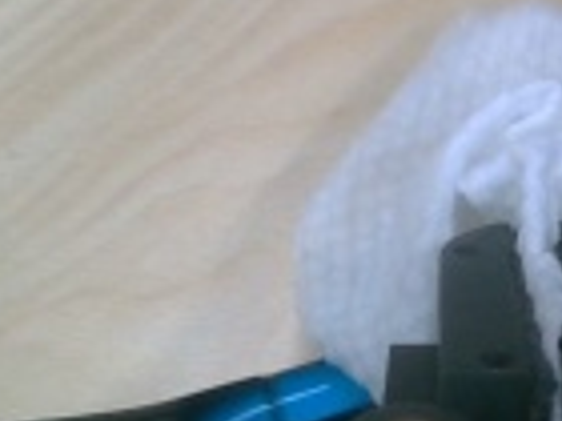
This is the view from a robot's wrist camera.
What is the depth value of the spot at (539, 114)?
1. 0.562 m
2. 0.309 m
3. 0.170 m
4. 0.094 m
Answer: 4
What's the camera depth reading for the spot at (58, 170)?
1. 0.294 m
2. 0.160 m
Answer: 2
Estimate how far from the lens the spot at (130, 334) is.
1. 0.145 m
2. 0.289 m
3. 0.578 m
Answer: 1
What's the distance to the spot at (511, 150) from the camera position?
1. 0.092 m
2. 0.043 m
Answer: 1
The spot at (539, 162) or the spot at (319, 94), which one's closer?
1. the spot at (319, 94)
2. the spot at (539, 162)
Answer: 2
What's the range from the camera to the spot at (371, 366)?
1. 0.056 m
2. 0.018 m
3. 0.098 m
4. 0.032 m
Answer: 3
